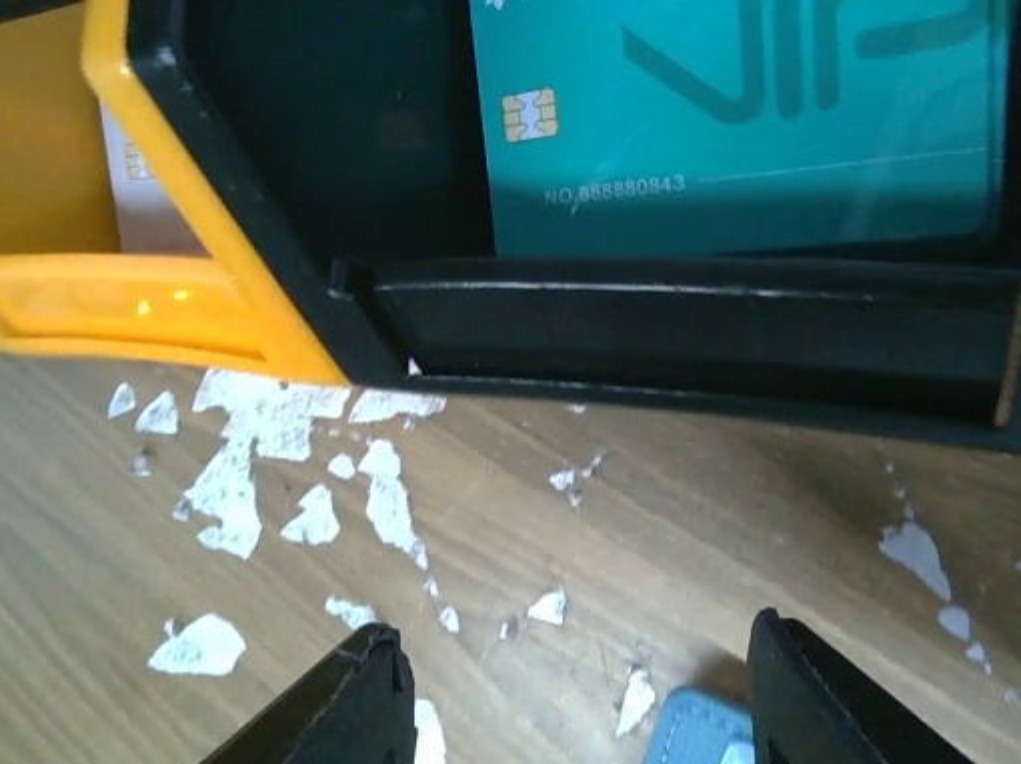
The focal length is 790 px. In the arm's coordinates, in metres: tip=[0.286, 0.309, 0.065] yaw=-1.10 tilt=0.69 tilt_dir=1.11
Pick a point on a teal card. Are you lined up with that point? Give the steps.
Teal card: pixel (705, 83)
Spot straight below the gripper: (713, 595)
Offset right in the picture ≈ 0.006 m
Offset up in the picture ≈ 0.088 m
Picture right, in the arm's axes = (cos(yaw), sin(yaw)) = (cos(-1.10), sin(-1.10)) = (0.454, -0.891)
Picture up, in the arm's axes = (-sin(yaw), cos(yaw)) = (0.891, 0.454)
Move = offset right · picture right + offset up · picture up = 0.006 · (0.454, -0.891) + 0.088 · (0.891, 0.454) = (0.081, 0.035) m
Target = tip + move = (0.286, 0.309) + (0.081, 0.035) = (0.367, 0.344) m
Distance to move = √(0.081² + 0.035²) = 0.088 m
Lined up (within 0.02 m)? 0.088 ≥ 0.02, so no
